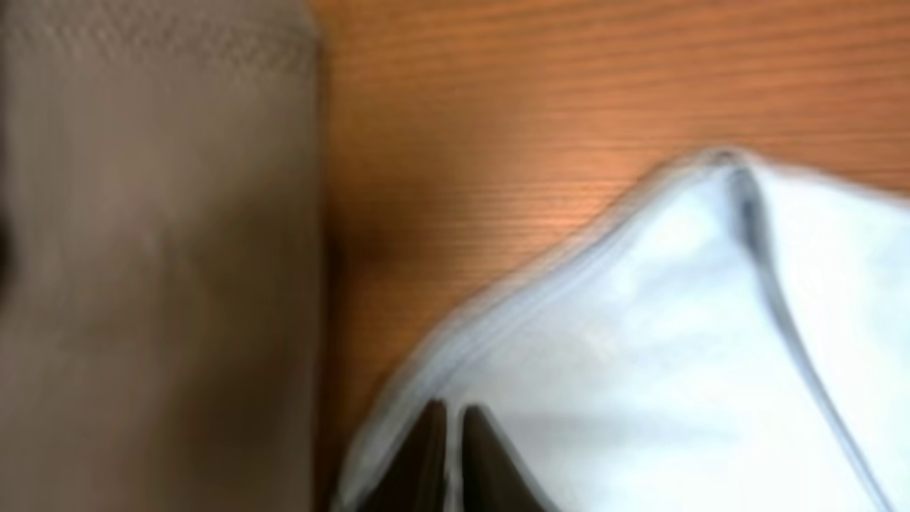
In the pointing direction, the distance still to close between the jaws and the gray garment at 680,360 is 2 in.
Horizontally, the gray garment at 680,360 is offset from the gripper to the right.
